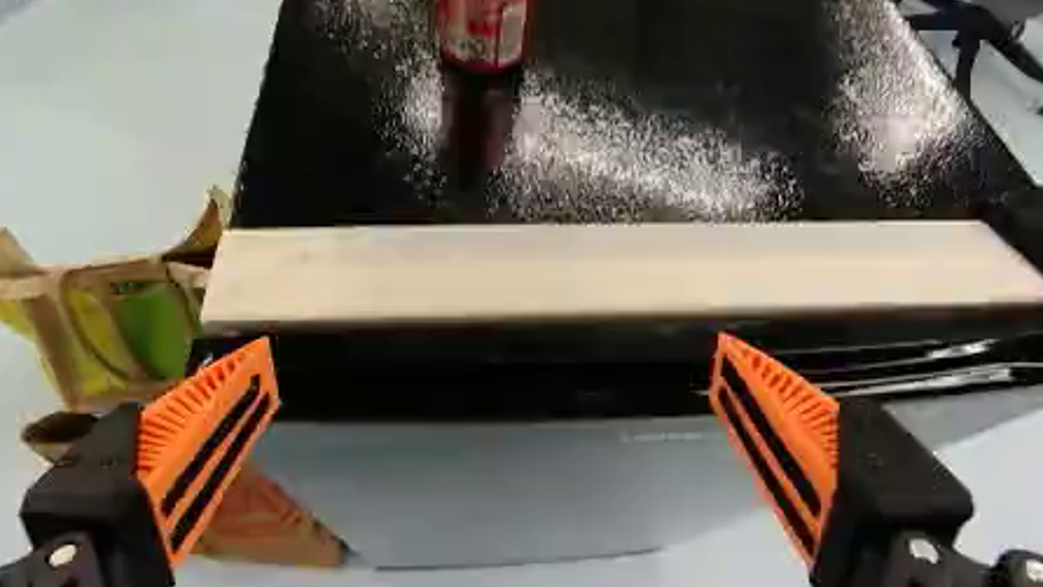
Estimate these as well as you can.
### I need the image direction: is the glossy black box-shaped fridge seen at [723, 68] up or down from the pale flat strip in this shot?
up

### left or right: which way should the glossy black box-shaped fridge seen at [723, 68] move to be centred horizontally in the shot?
left

